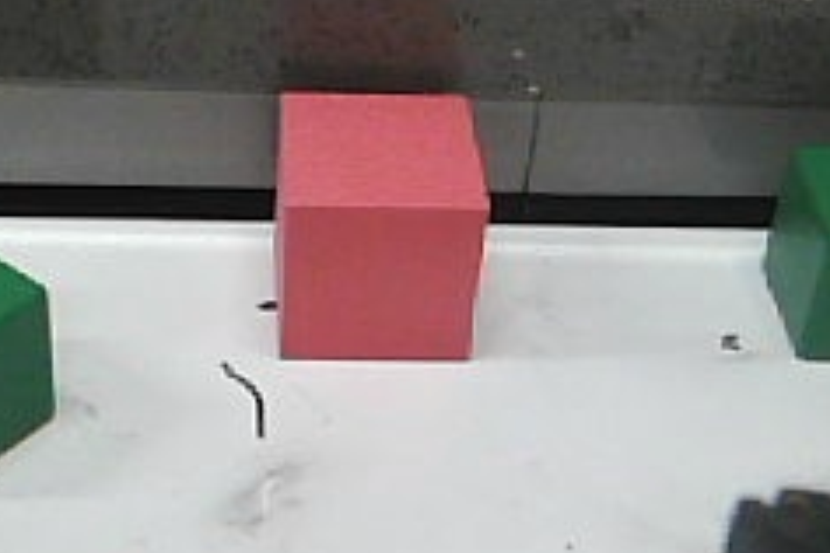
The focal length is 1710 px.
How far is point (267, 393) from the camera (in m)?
0.518
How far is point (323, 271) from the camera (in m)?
0.508
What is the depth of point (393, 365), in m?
0.529
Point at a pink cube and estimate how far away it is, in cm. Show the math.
Location: (383, 190)
Opposite edges: (383, 96), (383, 358)
Size in the image = 358 - 96 = 262 px
Actual size ≈ 8.1 cm
Distance = focal length * actual size / size in the image = 1710 * 8.1 / 262 = 52.9 cm
